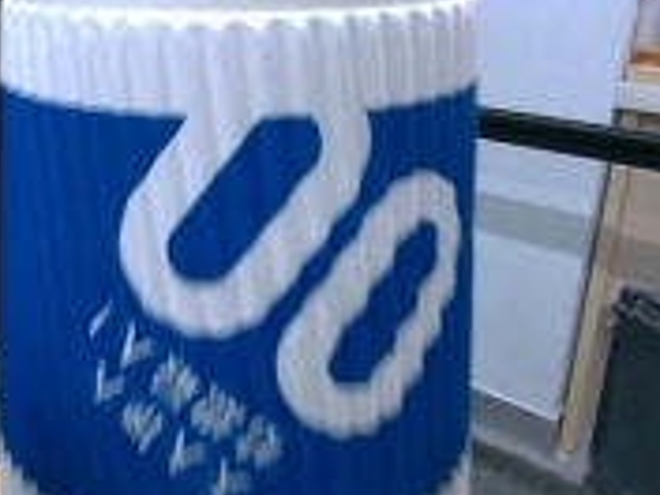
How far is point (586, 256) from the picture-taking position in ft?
5.00

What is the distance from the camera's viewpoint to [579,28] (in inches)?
54.95

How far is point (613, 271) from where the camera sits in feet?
5.04

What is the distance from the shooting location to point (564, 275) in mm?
1555

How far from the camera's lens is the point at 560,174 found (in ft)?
4.94
